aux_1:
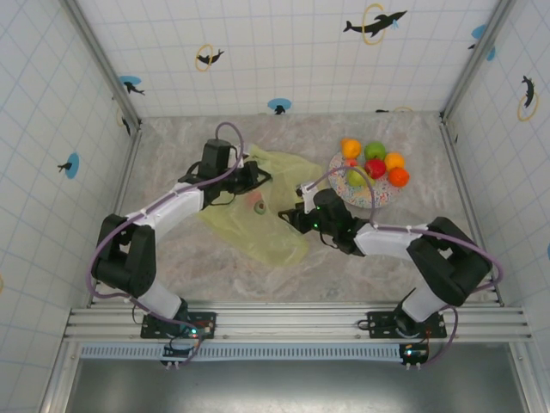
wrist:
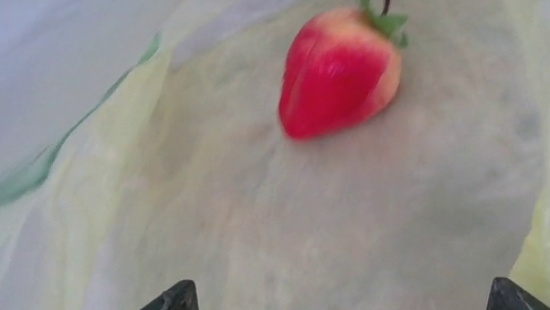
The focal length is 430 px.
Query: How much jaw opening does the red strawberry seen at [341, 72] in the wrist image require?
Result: 5.9 cm
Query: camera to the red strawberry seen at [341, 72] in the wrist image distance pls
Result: 20.5 cm
